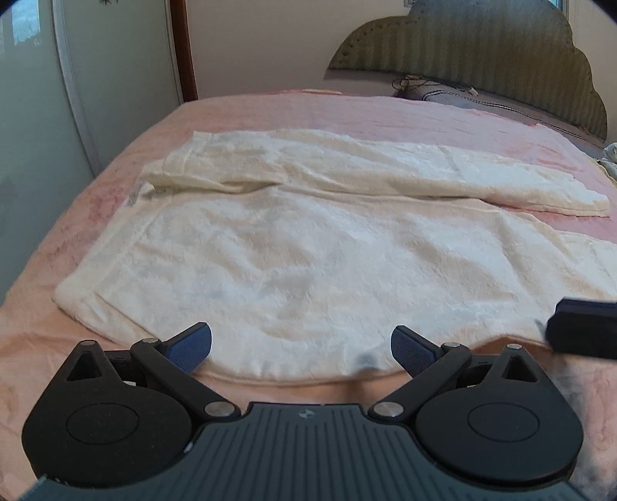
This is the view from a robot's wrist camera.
### At which pixel can you see a green padded headboard, and how far away, in inches?
(482, 50), 41 in

### At which pixel can you see a pink bedspread, and how far away, in inches?
(347, 112), 23 in

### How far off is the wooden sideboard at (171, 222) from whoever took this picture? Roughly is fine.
Not in the image

